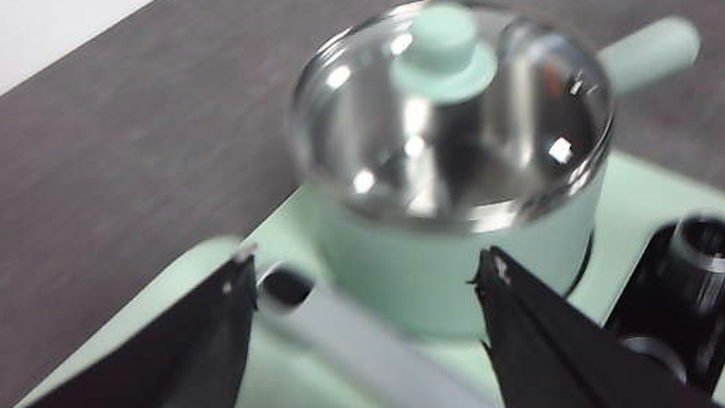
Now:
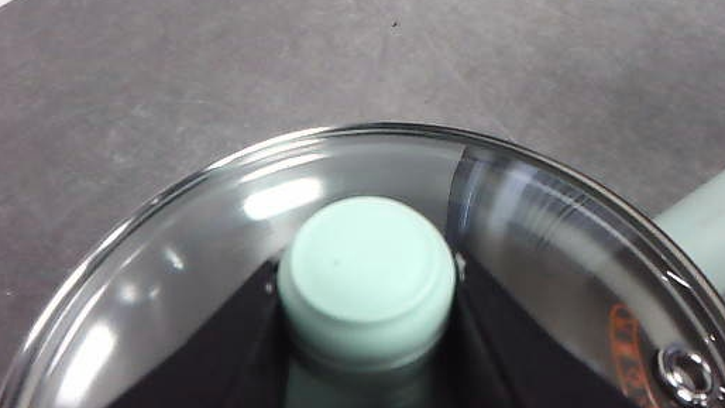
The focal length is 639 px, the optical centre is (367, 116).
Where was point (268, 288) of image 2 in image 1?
on the gripper
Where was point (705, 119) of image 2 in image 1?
hidden
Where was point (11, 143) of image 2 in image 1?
[206, 67]
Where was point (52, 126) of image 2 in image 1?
[230, 57]
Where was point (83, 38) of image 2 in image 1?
[240, 3]
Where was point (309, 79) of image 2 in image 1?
hidden
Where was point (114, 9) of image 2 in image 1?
out of view
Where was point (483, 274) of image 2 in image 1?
on the gripper
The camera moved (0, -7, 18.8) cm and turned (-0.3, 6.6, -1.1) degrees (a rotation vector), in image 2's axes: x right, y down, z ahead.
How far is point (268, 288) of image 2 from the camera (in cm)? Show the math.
Same point in image 1: it moves with the camera, so can't triangulate
Depth by eye ≈ 10.3 cm
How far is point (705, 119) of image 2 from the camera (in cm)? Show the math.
Same point in image 1: hidden, so can't triangulate
Depth by eye ≈ 39.7 cm
